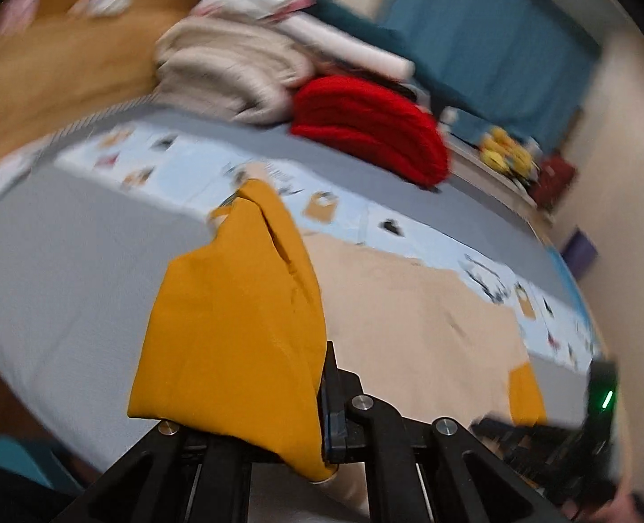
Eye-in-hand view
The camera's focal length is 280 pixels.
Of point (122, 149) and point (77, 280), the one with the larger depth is point (122, 149).
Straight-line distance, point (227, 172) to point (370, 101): 499 millimeters.
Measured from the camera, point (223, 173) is 548 millimeters away.
